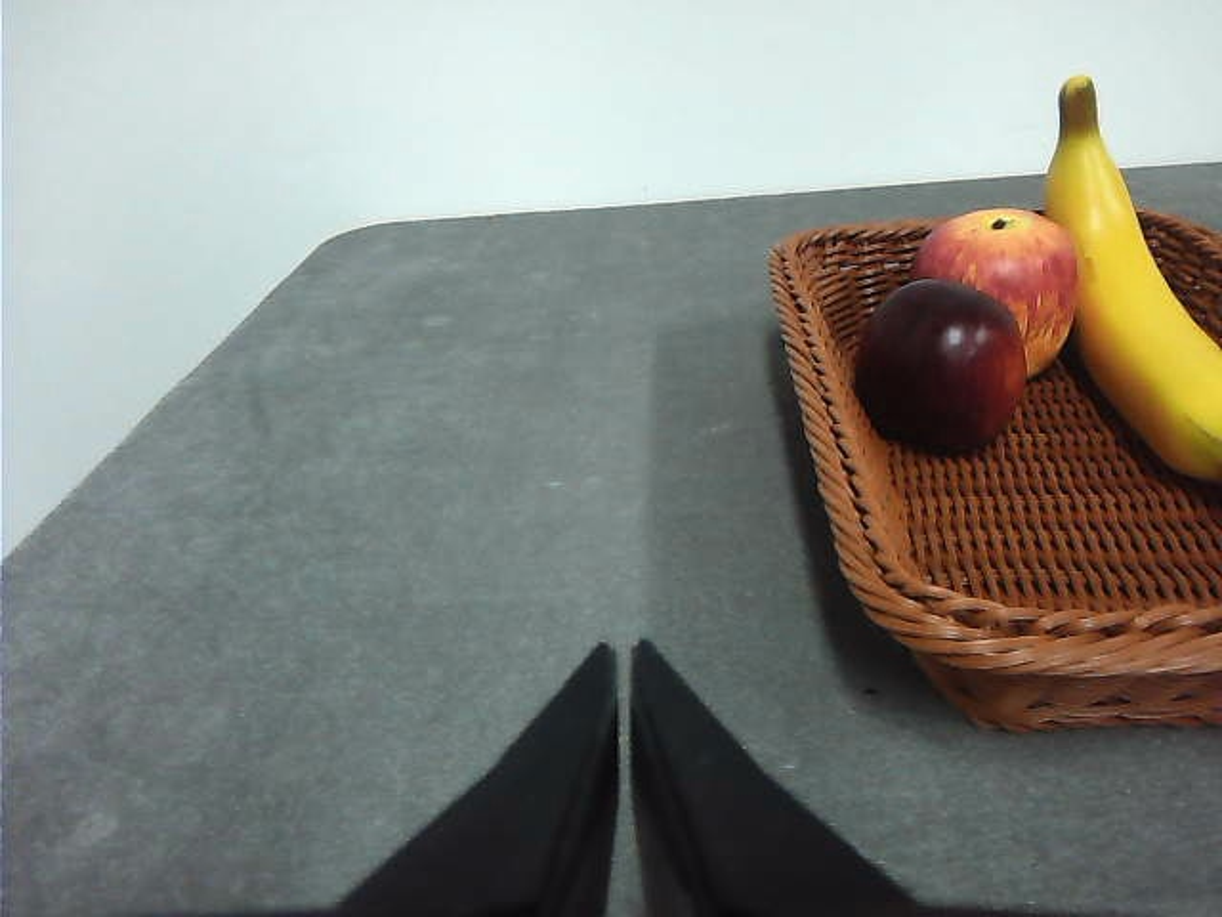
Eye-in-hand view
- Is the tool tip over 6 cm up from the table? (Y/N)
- Y
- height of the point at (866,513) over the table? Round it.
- 6 cm
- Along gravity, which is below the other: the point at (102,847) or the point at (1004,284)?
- the point at (102,847)
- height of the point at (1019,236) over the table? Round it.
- 8 cm
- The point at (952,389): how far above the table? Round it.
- 5 cm
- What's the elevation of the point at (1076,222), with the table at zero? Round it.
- 8 cm
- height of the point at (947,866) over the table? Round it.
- 0 cm
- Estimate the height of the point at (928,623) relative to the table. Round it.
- 6 cm
